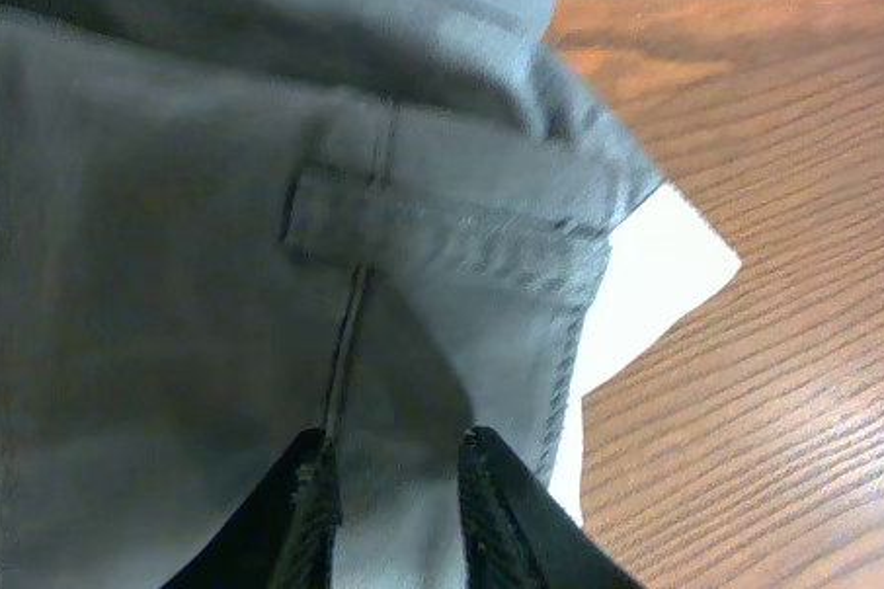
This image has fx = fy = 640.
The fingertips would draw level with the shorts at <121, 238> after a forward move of 2 cm.
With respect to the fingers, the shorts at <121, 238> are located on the left.
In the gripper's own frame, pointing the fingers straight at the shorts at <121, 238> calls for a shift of 4 cm to the left and 3 cm up.
